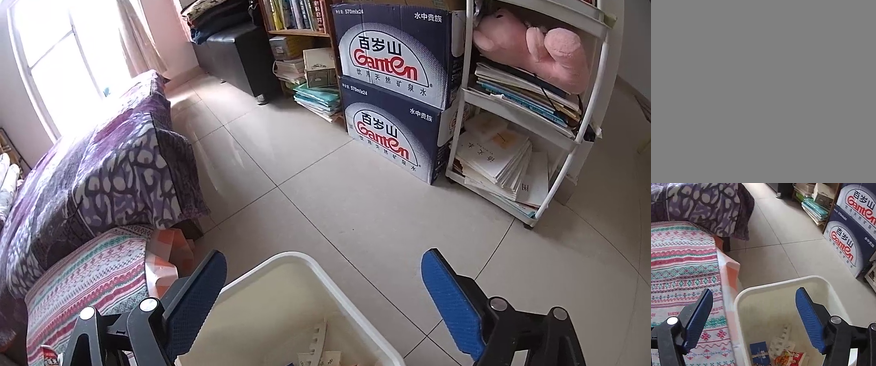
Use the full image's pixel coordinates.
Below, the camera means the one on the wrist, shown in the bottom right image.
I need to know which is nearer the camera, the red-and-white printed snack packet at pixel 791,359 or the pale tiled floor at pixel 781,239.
The red-and-white printed snack packet
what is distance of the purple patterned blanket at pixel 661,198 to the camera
About 0.391 meters
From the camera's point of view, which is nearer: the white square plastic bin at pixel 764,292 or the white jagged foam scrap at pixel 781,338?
The white square plastic bin
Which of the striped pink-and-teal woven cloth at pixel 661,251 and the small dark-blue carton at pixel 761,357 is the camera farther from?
The small dark-blue carton
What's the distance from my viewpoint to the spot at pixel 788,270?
About 0.687 meters
